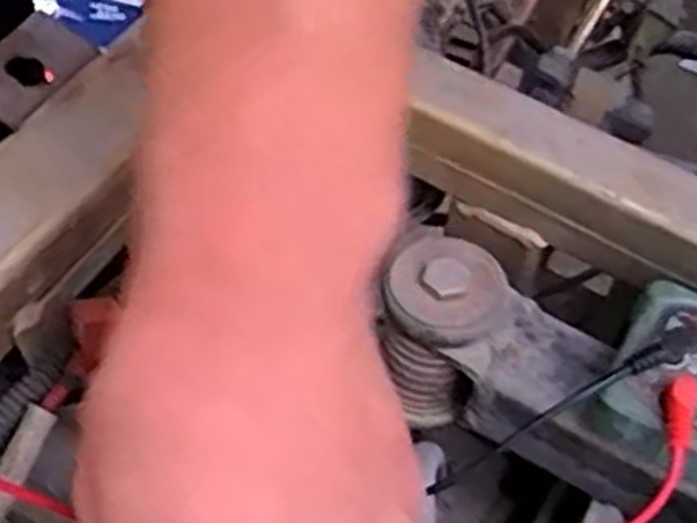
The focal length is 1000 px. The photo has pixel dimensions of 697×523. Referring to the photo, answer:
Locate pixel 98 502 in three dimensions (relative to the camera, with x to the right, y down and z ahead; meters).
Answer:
(-0.054, 0.052, 0.214)

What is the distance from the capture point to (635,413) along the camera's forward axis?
30.8 centimetres

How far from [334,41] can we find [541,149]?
0.563 feet

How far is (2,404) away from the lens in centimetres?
32.7

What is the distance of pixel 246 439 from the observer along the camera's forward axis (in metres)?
0.206

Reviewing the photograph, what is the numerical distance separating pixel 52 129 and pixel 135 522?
17.7 cm

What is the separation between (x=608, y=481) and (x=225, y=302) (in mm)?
195

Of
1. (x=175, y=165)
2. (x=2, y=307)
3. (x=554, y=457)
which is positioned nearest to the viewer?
(x=175, y=165)

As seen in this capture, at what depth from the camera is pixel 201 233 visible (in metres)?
0.202

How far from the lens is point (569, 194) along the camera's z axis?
0.349 meters

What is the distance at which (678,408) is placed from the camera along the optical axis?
0.300m

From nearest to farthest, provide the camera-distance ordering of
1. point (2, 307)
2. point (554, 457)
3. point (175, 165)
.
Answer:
1. point (175, 165)
2. point (2, 307)
3. point (554, 457)

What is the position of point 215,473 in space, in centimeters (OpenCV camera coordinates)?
(-2.8, 4.4, 20.6)

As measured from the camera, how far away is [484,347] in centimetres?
34.7

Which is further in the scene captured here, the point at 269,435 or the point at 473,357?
the point at 473,357

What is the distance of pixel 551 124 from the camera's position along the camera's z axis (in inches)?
14.04

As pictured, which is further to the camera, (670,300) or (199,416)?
(670,300)

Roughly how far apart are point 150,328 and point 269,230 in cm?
3.3

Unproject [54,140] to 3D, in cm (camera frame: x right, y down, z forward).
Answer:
(-10.0, -4.1, 34.0)

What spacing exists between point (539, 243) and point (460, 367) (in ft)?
0.192

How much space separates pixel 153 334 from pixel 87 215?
5.32 inches

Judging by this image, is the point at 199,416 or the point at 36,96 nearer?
the point at 199,416

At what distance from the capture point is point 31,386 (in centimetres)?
33.2
